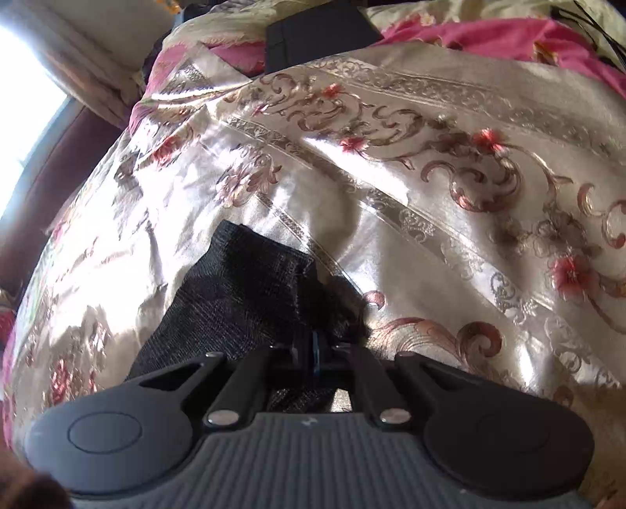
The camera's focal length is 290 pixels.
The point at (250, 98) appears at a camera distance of 33.9 cm.
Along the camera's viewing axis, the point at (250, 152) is 28.1 cm out.
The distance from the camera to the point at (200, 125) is 40.4 cm.
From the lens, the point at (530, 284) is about 10.5 cm away.
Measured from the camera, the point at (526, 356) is 9.1 cm away.
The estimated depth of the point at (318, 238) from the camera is 19.5 cm.
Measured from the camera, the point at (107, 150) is 158.7 cm away.
